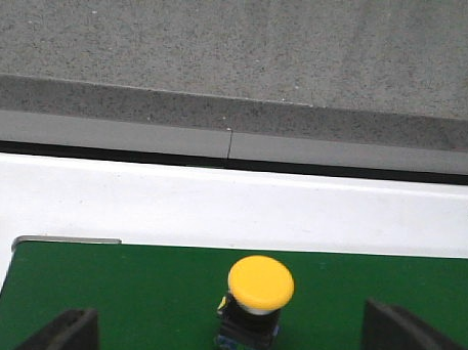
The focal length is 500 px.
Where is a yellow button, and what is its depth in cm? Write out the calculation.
Position in the image: (261, 283)
Endpoints: (228, 282), (293, 282)
Size in the image = 293 - 228 = 65 px
Real size ≈ 3.8 cm
Depth = focal length * real size / size in the image = 500 * 3.8 / 65 = 29.2 cm
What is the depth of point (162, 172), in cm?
56.7
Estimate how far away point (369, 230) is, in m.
0.543
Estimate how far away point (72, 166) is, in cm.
55.3
